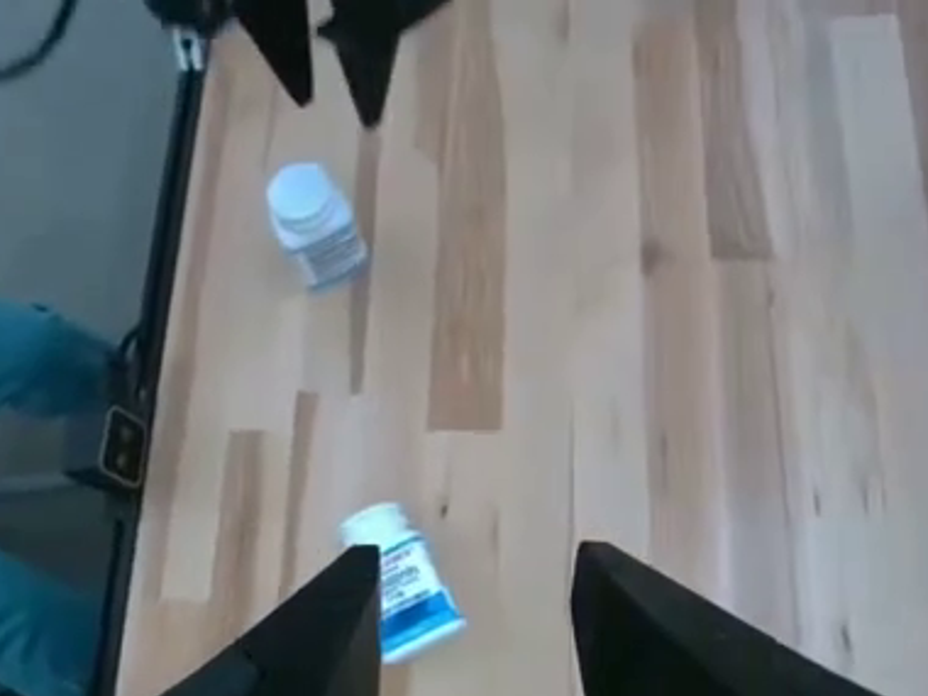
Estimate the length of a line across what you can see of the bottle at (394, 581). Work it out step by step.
True size ≈ 8.2 cm
Edge pixels: (361, 514), (427, 645)
Apparent size = √((427 − 361)² + (645 − 514)²) = 147 px
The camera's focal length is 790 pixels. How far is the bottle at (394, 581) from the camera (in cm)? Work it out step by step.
Depth = focal length × true size / apparent size = 790 × 8.2 / 147 = 44.1 cm
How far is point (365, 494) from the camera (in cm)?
49.6
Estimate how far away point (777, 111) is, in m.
0.53
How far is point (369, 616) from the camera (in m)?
0.09
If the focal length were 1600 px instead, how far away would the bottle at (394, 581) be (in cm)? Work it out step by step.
Depth = focal length × true size / apparent size = 1600 × 8.2 / 147 = 89.3 cm
